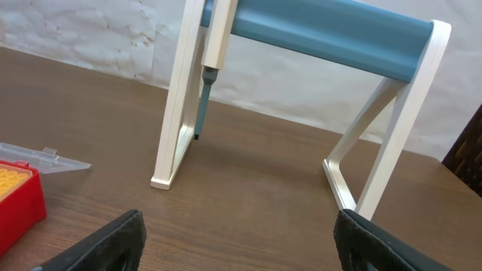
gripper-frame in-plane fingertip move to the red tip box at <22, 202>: Left 20 centimeters, down 9 centimeters.
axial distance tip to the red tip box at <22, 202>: 9 centimeters.
